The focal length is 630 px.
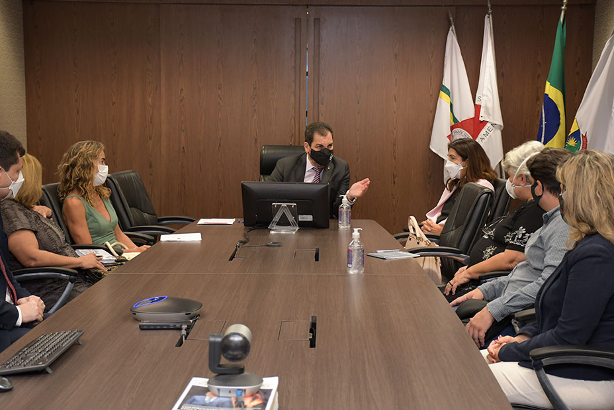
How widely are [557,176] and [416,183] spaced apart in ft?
13.2

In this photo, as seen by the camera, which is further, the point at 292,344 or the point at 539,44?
the point at 539,44

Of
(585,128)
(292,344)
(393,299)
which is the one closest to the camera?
(292,344)

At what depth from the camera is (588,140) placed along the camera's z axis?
525cm

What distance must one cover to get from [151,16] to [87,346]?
4.88 m

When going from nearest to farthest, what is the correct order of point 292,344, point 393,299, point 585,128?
point 292,344
point 393,299
point 585,128

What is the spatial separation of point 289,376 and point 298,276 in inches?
43.7

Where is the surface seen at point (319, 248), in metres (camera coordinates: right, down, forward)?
(0.07, 0.23, 3.40)

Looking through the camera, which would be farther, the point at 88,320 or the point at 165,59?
the point at 165,59

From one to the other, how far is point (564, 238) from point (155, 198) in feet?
15.1

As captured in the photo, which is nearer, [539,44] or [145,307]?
[145,307]

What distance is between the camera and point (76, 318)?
6.86 ft

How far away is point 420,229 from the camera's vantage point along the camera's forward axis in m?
4.48

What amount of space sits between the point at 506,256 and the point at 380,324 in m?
1.31

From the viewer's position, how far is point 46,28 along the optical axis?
6.10m

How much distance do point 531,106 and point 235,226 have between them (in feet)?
11.3

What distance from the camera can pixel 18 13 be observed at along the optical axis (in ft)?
19.7

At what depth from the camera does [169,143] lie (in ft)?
20.4

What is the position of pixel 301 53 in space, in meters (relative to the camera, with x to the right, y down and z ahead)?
(-0.05, -1.47, 6.09)

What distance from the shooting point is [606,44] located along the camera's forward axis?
515 cm

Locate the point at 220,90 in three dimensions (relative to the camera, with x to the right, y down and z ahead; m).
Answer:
(-0.84, -1.12, 6.15)

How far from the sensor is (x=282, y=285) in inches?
101

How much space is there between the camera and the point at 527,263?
8.89 ft
